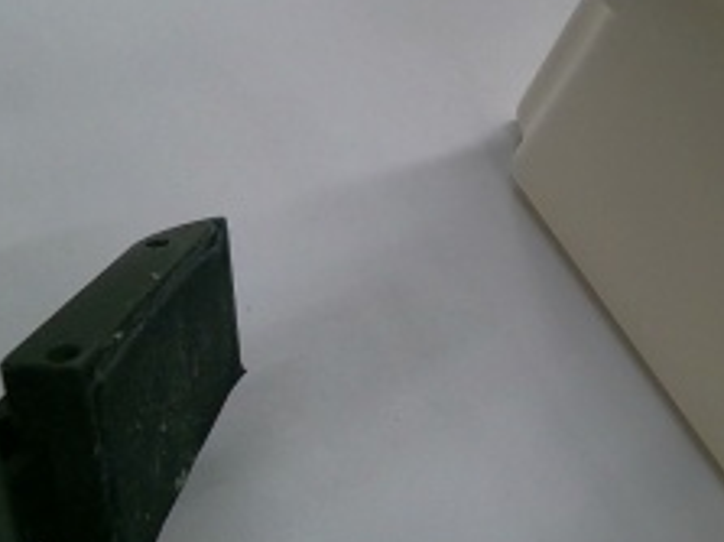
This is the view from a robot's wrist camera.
point (329,345) distance from viewpoint (inches):
6.0
real distance point (456,504) to point (228,121) (inches):
4.0
camera proximity point (163,332) vs point (297,306):
point (163,332)
distance from camera to point (228,121) (inches):
6.7
point (501,300) depth value (inches):
6.8
estimated depth of point (456,504) (inches):
5.7
point (293,342) observed depth (inches):
6.0
